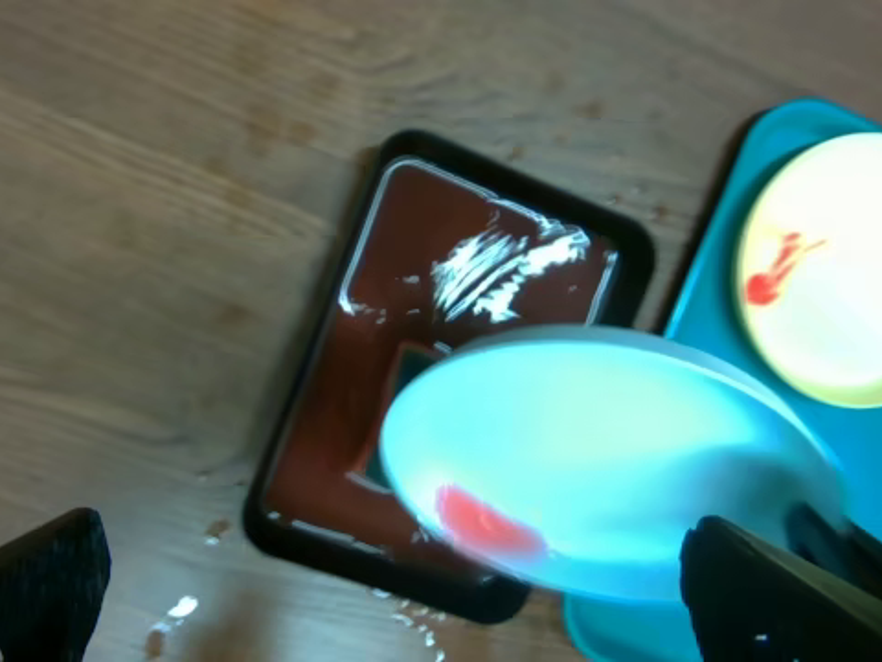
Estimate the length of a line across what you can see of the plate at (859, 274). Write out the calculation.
Actual size ≈ 19.2 cm
Edge pixels: (859, 135), (859, 407)
Size in the image = 407 - 135 = 272 px
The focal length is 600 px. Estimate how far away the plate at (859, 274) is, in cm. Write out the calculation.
Distance = focal length × actual size / size in the image = 600 × 19.2 / 272 = 42.4 cm
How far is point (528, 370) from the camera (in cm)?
23.8
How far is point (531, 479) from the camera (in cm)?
27.4
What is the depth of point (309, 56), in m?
0.38
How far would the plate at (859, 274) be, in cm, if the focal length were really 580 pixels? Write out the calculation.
Distance = focal length × actual size / size in the image = 580 × 19.2 / 272 = 40.9 cm
